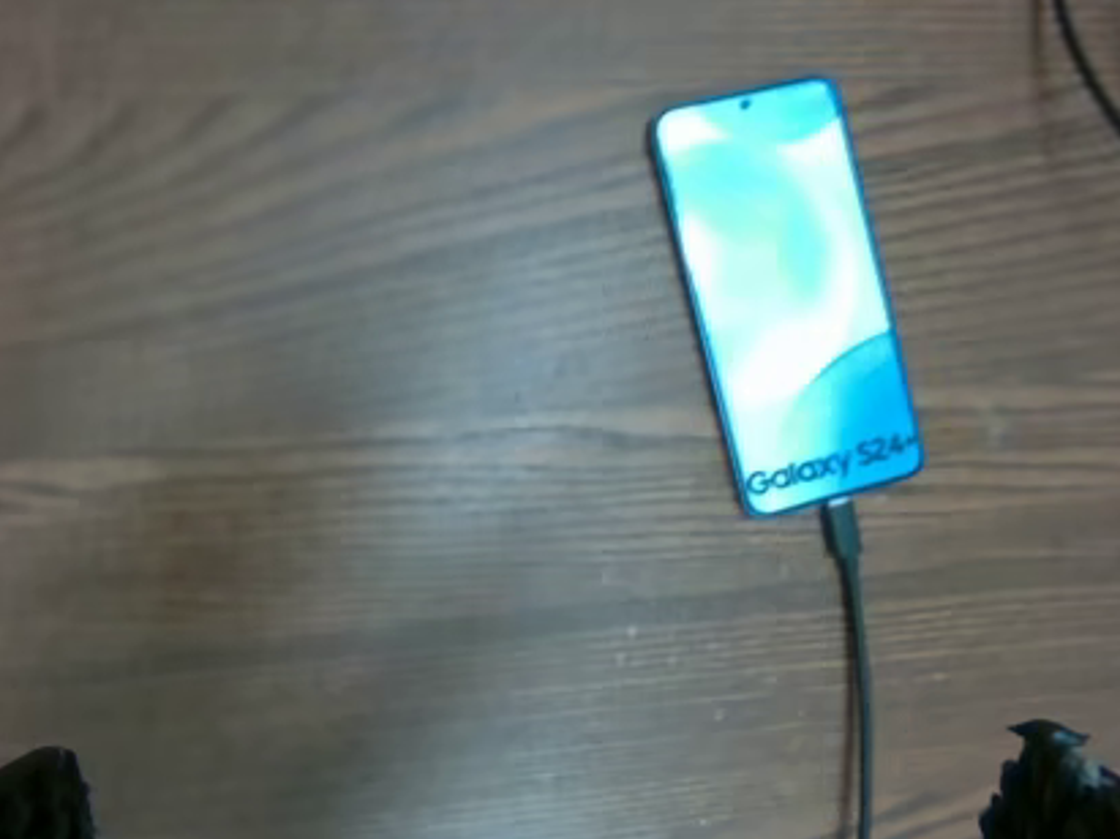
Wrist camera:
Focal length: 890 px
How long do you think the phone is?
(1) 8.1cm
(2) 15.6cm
(2)
